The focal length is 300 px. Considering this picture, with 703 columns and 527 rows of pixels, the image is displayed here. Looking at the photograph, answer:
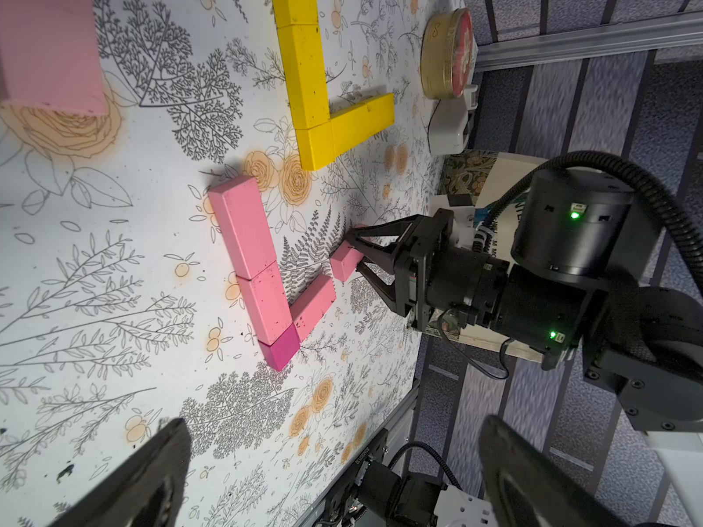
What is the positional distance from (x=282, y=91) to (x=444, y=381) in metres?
0.72

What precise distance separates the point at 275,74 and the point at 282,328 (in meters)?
0.18

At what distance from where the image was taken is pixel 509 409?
2.227 ft

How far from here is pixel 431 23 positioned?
39.1cm

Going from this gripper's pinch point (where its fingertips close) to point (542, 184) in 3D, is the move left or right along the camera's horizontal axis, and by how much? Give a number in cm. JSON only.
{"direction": "right", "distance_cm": 12.9}

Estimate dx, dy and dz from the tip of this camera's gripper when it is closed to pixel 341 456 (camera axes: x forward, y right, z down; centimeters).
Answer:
(34.3, -1.0, 21.6)

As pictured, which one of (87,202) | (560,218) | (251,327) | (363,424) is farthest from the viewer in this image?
(363,424)

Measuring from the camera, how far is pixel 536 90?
25.25 inches

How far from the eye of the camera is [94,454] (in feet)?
0.49

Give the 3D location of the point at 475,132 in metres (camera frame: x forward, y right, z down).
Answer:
(0.696, 0.279, -0.279)

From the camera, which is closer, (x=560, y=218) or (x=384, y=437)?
(x=560, y=218)

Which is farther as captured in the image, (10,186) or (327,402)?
(327,402)

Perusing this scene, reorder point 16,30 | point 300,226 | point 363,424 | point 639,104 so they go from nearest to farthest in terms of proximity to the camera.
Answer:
point 16,30 → point 300,226 → point 363,424 → point 639,104

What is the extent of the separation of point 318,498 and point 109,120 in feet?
1.50

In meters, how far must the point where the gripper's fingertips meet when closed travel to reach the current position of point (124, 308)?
0.13

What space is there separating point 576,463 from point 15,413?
84.1 cm

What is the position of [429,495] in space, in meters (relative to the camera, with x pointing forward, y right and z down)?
(0.460, 0.117, 0.329)

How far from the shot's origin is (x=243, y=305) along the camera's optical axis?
0.22 meters

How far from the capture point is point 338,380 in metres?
0.38

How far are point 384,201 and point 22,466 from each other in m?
0.37

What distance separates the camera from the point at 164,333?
0.17 metres

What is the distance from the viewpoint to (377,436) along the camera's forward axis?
22.04 inches

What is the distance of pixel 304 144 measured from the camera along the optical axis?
229 millimetres

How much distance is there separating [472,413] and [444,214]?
60.8 centimetres

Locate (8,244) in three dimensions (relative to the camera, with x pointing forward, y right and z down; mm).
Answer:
(108, -136, -7)

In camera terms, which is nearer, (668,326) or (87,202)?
(87,202)

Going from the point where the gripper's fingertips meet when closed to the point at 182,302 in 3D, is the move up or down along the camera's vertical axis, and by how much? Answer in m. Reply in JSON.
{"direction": "up", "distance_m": 0.027}
